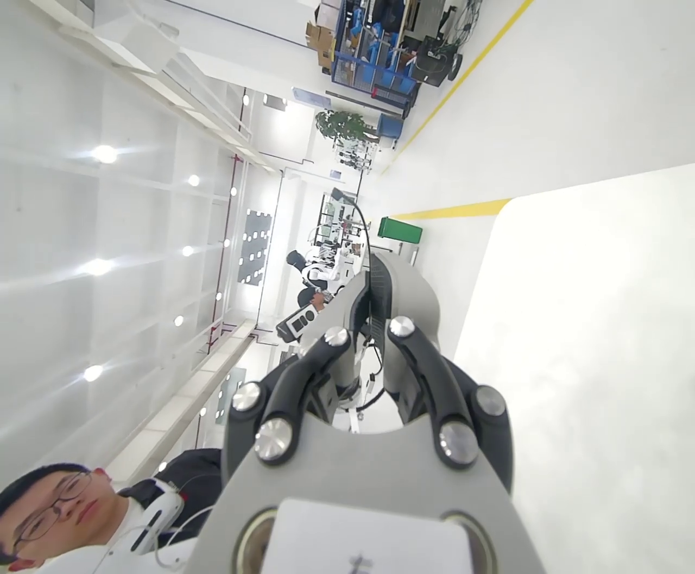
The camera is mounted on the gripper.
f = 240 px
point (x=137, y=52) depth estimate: 3.343 m
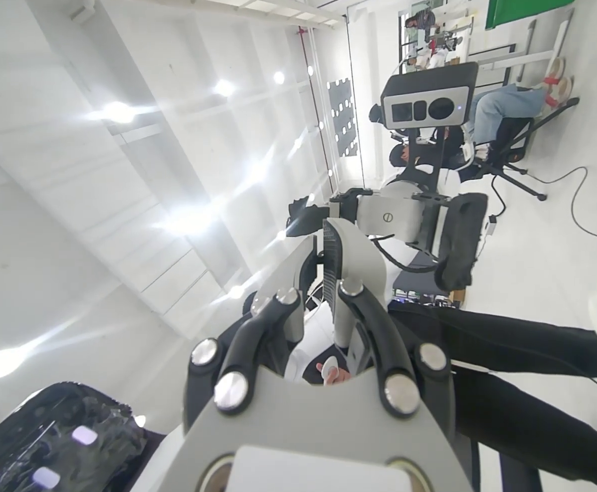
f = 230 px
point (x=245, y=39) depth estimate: 4.541 m
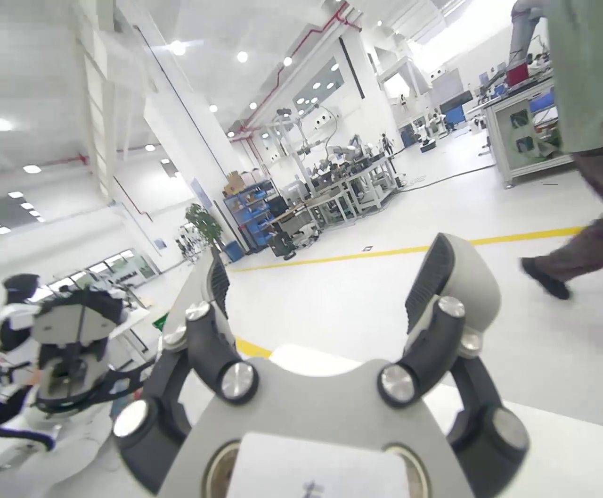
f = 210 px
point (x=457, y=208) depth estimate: 2.577 m
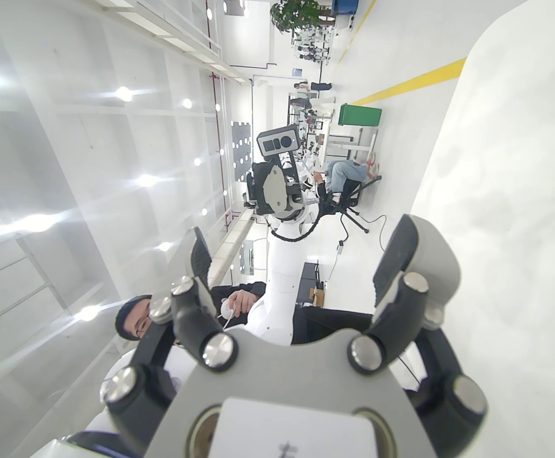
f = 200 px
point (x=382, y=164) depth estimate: 2.155 m
